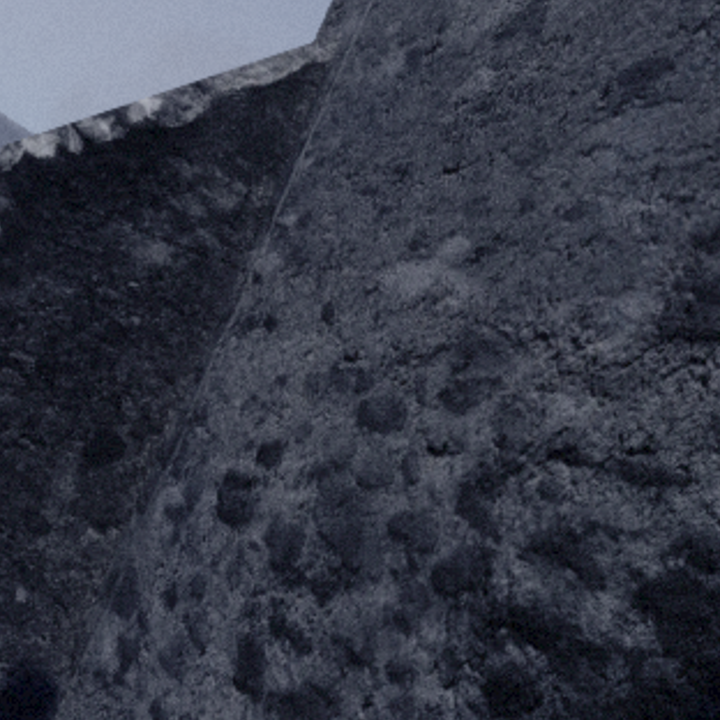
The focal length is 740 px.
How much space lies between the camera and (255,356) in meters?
3.01

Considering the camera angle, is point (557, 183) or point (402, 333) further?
point (402, 333)

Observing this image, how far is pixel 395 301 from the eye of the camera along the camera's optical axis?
2.44 metres

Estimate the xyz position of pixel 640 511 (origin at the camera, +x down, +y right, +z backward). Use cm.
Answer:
(32, 61, -156)

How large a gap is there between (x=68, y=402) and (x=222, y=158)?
4.18 ft

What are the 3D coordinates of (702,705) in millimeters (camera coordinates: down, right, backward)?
(633, 636, -1346)

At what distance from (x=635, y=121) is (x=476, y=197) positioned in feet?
1.81

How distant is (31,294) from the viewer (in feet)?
10.8

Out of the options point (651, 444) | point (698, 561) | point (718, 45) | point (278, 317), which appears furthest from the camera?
point (278, 317)

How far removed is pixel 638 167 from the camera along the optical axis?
6.11 ft

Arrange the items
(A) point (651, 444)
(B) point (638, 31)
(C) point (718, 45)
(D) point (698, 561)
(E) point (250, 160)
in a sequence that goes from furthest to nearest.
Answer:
(E) point (250, 160)
(B) point (638, 31)
(C) point (718, 45)
(A) point (651, 444)
(D) point (698, 561)

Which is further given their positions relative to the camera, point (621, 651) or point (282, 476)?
point (282, 476)

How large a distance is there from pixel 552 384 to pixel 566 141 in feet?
2.46

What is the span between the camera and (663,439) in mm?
1569

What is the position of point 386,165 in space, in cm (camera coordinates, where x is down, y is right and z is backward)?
(-74, 11, -277)

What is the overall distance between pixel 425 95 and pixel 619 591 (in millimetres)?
1925

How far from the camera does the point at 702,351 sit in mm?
1565

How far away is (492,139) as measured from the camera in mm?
2346

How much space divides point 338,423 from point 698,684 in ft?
4.44

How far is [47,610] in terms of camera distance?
3297 mm

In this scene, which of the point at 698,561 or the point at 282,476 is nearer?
the point at 698,561

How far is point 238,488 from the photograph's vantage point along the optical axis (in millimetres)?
2762

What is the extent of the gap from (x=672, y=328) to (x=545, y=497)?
19.4 inches
